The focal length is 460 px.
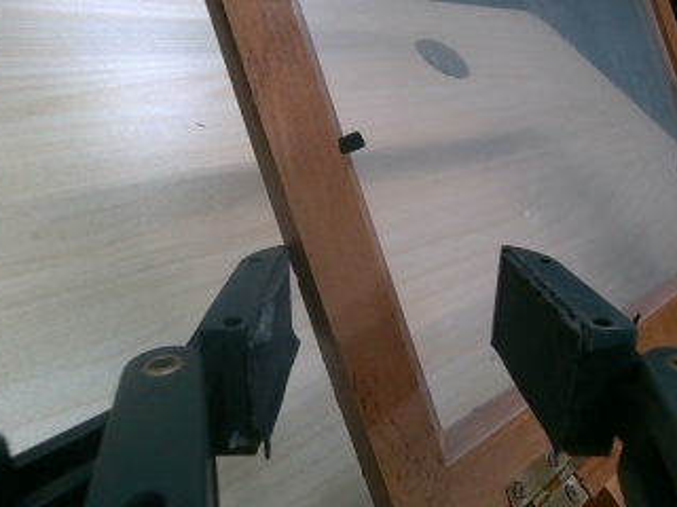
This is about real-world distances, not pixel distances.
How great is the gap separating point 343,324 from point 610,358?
4.7 centimetres

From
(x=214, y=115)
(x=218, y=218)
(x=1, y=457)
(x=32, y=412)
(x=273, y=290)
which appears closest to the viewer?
(x=1, y=457)

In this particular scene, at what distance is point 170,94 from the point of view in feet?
0.740

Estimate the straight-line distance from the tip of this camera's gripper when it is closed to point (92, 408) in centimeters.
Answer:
9.6

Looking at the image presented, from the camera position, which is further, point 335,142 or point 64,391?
point 64,391

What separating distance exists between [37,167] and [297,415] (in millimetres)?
135

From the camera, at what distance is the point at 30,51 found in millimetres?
209

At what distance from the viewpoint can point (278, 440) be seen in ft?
0.494

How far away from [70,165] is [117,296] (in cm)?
6.2

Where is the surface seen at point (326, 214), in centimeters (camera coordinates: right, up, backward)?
(-0.2, 0.8, -9.4)

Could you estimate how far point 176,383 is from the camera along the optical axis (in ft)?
0.205

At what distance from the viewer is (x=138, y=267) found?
0.168 m

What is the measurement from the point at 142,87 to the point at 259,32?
0.151 metres

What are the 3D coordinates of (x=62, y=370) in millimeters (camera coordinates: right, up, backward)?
(-83, -36, -140)

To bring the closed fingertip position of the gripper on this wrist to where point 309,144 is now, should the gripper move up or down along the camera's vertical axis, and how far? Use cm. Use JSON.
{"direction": "up", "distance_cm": 3.0}

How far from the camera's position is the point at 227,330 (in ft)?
0.230

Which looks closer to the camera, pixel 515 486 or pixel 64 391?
pixel 515 486

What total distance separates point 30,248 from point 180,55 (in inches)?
5.38

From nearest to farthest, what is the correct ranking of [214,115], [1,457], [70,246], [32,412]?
[1,457]
[32,412]
[70,246]
[214,115]

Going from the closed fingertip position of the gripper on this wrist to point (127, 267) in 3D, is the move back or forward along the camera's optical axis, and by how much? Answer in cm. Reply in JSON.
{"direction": "forward", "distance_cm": 5.3}

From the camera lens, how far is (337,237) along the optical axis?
0.308ft

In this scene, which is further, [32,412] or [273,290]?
[32,412]

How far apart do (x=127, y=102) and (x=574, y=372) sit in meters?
0.214

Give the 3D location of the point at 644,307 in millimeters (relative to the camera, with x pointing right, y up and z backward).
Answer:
(125, -22, -184)

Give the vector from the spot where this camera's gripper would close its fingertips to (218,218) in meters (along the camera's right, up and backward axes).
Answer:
(-0.062, 0.022, -0.080)

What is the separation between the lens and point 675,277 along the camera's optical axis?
0.201m

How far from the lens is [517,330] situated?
0.086 metres
